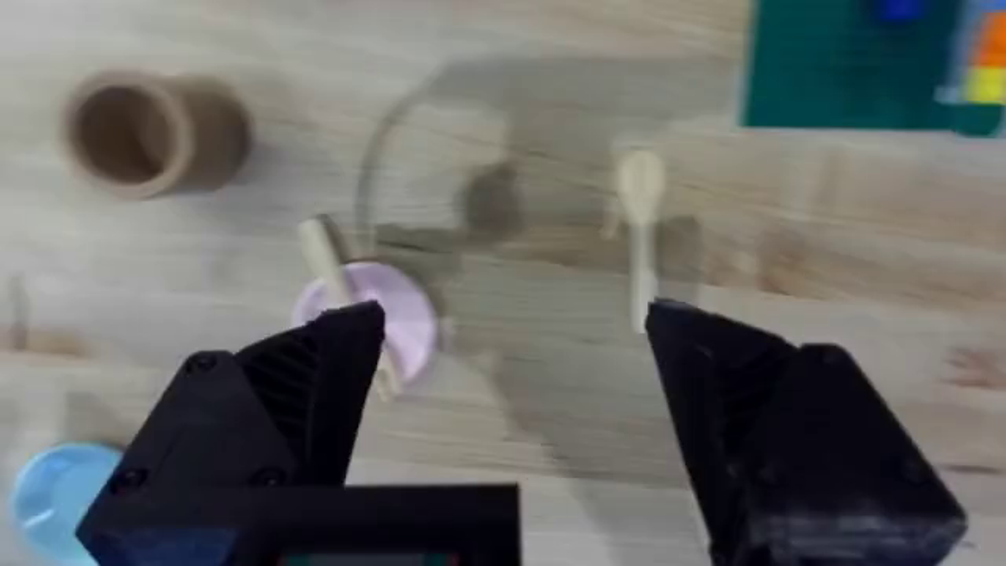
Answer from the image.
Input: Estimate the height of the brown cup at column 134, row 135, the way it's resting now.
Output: 5.7 cm.
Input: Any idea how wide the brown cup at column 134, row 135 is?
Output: 5.2 cm.
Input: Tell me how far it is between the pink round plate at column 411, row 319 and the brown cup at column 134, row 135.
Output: 17.0 cm.
